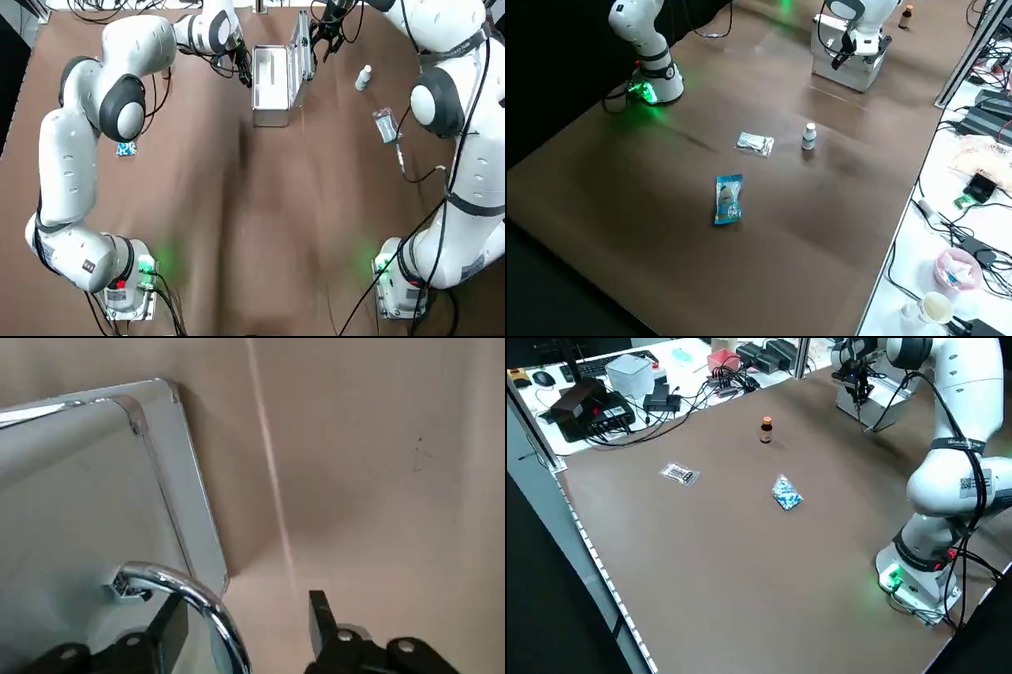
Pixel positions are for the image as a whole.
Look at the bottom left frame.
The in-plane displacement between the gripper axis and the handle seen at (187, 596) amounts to 3 cm to the left and 1 cm up.
